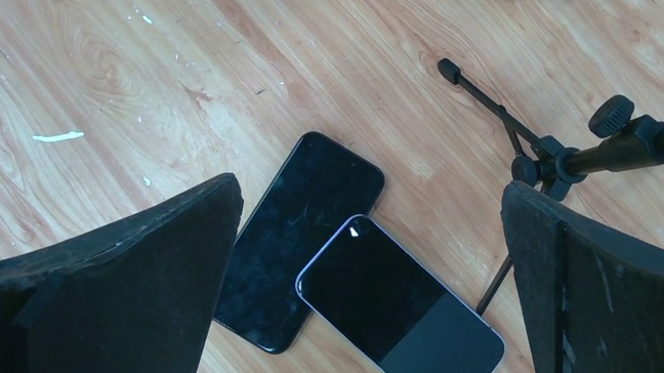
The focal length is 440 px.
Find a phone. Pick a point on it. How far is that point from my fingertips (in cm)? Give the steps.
Where the fingertips would meet: at (369, 187), depth ≈ 14.9 cm
Phone: at (365, 285), depth ≈ 30.4 cm
Ahead = object depth - fingertip depth = 30.4 - 14.9 = 15.5 cm
Right of the fingertips ≈ -0.9 cm
Down from the fingertips ≈ 8.7 cm
Distance = sqrt(ahead^2 + right^2 + down^2) = sqrt(15.5^2 + (-0.9)^2 + 8.7^2) = 17.8 cm
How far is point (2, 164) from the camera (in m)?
0.306
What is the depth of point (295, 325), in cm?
29.9
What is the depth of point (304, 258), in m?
0.307
